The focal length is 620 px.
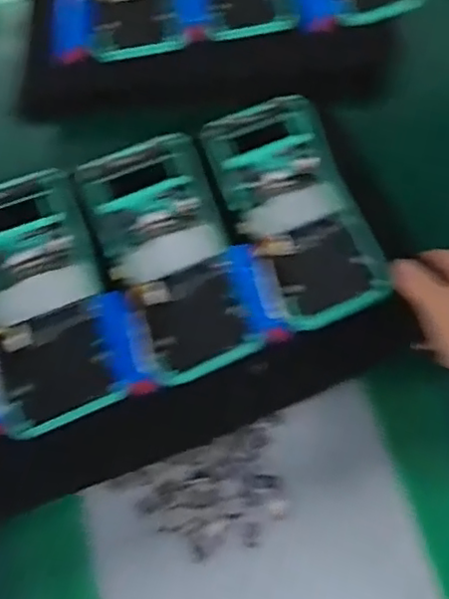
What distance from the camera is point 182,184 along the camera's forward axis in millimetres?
473

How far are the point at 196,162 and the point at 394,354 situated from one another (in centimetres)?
20.2

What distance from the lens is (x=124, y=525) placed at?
0.432m

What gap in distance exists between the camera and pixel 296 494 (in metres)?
0.428

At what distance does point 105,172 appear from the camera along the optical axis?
0.451m

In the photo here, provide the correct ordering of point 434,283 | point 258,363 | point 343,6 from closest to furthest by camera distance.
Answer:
point 434,283 → point 258,363 → point 343,6

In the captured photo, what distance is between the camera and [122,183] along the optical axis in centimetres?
45.7

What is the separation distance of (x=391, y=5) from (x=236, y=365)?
342 mm

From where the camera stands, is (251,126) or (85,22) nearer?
(251,126)

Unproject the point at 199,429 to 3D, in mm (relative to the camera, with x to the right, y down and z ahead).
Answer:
(-14, 83, 447)

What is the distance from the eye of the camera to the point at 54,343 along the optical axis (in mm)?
462

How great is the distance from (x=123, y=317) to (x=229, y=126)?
15.9 cm

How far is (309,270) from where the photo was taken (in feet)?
1.436

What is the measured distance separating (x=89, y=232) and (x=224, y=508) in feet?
0.690

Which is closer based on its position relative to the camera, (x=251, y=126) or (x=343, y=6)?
(x=251, y=126)

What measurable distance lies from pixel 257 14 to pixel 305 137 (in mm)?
149

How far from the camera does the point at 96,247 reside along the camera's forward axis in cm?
47.4

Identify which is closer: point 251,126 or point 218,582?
point 218,582

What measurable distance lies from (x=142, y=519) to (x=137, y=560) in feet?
0.073

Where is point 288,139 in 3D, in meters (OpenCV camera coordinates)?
(0.048, -0.122, 0.459)

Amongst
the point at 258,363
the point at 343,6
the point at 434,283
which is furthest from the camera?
the point at 343,6

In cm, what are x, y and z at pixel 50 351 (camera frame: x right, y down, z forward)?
(-11.7, 3.1, 45.8)

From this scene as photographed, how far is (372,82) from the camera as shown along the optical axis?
0.540 metres
